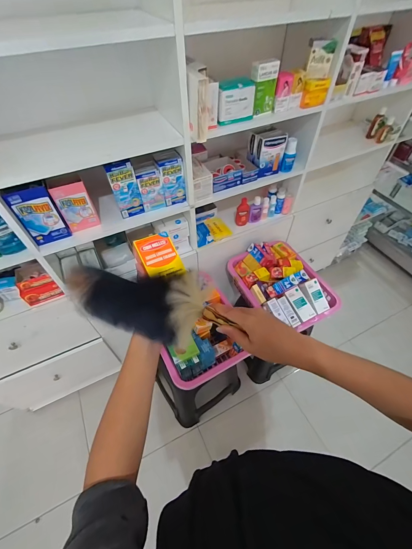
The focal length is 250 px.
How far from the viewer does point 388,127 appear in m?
1.068

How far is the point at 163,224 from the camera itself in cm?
92.2

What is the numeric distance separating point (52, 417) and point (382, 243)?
231.9cm

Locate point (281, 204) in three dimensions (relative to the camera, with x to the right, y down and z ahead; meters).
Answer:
(0.331, -0.305, 1.097)

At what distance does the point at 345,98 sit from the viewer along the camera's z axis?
0.838 meters

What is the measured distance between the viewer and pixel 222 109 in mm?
694

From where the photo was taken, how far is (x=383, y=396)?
0.326 meters

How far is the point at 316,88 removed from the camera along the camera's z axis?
768mm

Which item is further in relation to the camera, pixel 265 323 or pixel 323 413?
pixel 323 413

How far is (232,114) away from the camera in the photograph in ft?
2.342

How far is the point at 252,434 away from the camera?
1232 mm

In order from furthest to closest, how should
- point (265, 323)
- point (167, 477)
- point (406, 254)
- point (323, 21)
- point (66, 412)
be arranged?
1. point (406, 254)
2. point (66, 412)
3. point (167, 477)
4. point (323, 21)
5. point (265, 323)

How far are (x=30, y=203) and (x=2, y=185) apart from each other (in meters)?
0.075

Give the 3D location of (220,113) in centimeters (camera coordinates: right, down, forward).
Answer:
(3.9, -44.4, 69.9)

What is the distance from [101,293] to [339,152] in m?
1.367

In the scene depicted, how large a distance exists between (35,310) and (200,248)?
617mm

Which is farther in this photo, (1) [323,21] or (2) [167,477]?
(2) [167,477]

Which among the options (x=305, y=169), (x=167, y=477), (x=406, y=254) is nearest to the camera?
(x=305, y=169)

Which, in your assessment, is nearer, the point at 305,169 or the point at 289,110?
the point at 289,110

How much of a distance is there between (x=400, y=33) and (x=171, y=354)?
1.496 meters

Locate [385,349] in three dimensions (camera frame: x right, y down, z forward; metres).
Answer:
(1.184, 0.496, 1.642)

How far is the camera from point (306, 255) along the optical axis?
1.776 metres

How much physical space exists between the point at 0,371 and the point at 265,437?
1177 mm
